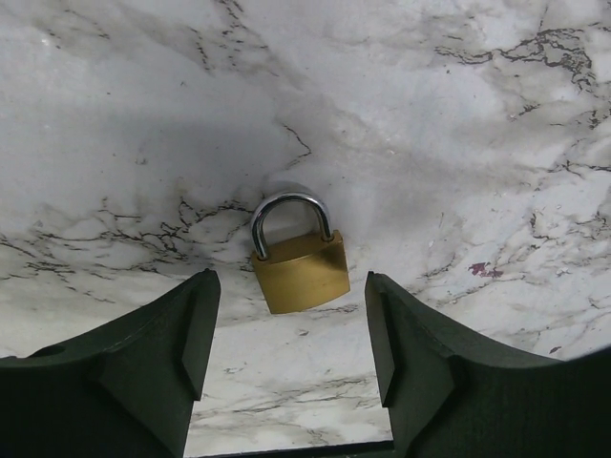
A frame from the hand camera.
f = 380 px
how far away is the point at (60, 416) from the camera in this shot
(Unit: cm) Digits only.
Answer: 5.7
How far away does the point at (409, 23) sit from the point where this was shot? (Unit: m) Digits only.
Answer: 0.109
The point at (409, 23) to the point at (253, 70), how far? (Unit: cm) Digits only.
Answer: 4.8
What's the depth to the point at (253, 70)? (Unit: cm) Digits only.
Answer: 10.8
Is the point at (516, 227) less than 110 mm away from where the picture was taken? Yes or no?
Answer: no
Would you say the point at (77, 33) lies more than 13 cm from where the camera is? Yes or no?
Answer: no
